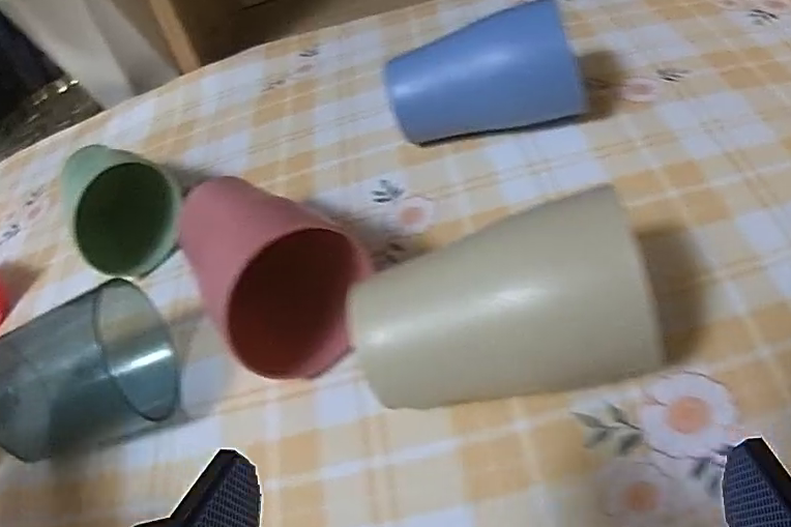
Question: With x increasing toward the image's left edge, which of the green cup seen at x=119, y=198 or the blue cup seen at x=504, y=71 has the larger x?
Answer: The green cup

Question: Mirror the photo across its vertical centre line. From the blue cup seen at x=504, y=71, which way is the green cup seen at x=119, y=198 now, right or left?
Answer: Right

